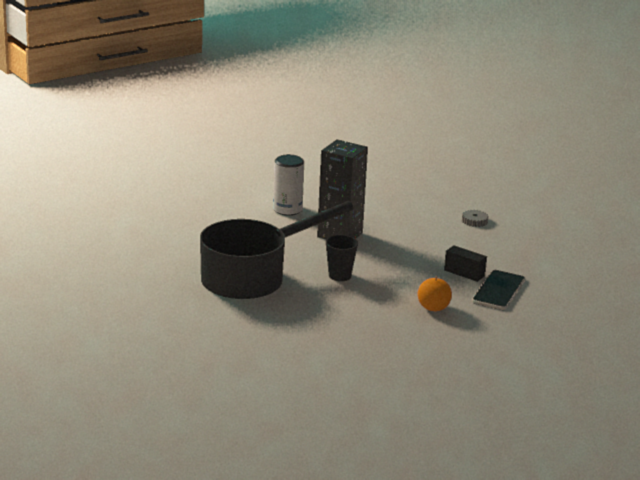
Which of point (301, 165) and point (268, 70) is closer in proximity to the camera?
point (301, 165)

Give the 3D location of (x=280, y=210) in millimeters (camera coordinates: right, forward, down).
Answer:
(-87, 3285, -65)

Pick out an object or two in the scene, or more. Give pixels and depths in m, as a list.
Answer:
- phone (498, 289): 3.006 m
- box (342, 187): 3.120 m

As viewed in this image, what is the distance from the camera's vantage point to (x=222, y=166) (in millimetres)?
3514

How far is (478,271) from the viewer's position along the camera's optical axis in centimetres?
303.7

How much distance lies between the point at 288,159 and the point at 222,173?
0.882ft

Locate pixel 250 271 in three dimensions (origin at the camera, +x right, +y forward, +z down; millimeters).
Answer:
(-136, 2916, 61)

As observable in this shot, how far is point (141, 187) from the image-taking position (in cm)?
339.0

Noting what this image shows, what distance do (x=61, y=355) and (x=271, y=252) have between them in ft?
1.521

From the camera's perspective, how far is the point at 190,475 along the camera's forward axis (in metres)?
2.412

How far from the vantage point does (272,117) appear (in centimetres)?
380.1

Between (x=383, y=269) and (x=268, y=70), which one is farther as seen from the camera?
(x=268, y=70)

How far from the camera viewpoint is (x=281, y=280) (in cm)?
299.7

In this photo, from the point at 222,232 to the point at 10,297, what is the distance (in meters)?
0.445

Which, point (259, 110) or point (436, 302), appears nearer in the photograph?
point (436, 302)

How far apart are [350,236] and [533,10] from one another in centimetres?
190.2

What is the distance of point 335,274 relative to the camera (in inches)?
118.84

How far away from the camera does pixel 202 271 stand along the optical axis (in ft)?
9.755
